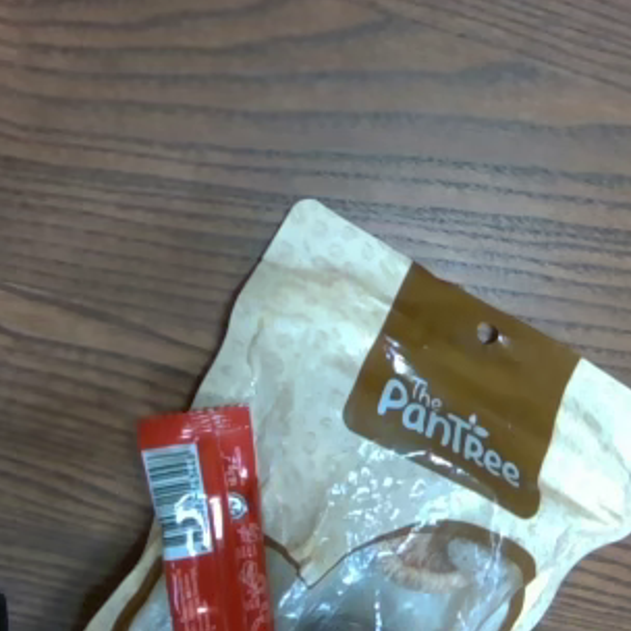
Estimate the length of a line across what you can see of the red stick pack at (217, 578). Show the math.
Real size: about 2.8 cm
Edges: (166, 585), (265, 573)
Apparent size = sqrt((265 - 166)^2 + (585 - 573)^2) = 100 px
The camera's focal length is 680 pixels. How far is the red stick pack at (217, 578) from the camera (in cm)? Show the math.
Depth = focal length * real size / apparent size = 680 * 2.8 / 100 = 19.0 cm
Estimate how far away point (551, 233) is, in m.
0.236
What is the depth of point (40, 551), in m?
0.216
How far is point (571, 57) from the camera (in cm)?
23.5
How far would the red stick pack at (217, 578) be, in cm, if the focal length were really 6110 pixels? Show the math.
Depth = focal length * real size / apparent size = 6110 * 2.8 / 100 = 171.1 cm
